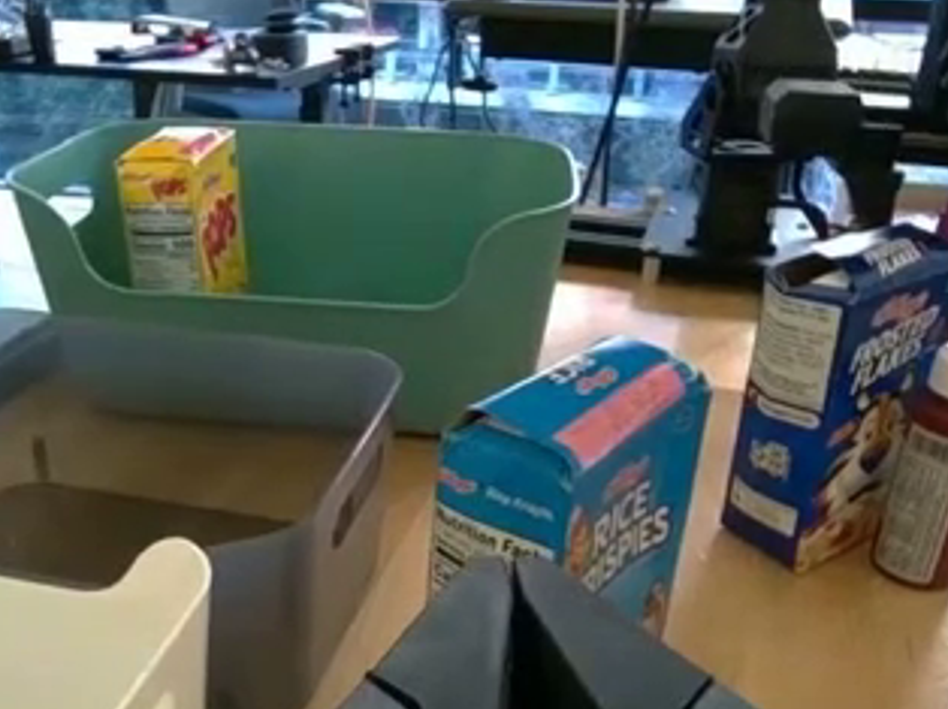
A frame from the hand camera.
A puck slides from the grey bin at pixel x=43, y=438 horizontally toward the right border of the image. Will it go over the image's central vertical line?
Yes.
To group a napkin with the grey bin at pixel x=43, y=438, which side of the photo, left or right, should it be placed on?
Left.
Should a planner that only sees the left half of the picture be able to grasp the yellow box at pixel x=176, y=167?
Yes.
